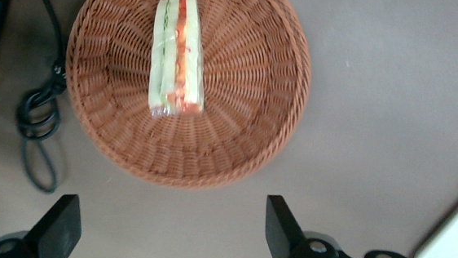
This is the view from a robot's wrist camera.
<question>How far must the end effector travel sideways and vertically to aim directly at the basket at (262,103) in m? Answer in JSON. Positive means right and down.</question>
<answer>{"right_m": 0.10, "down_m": 0.00}</answer>
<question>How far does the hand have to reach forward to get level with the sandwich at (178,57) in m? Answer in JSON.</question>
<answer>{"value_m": 0.18}</answer>
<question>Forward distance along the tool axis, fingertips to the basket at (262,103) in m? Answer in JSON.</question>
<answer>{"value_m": 0.27}</answer>
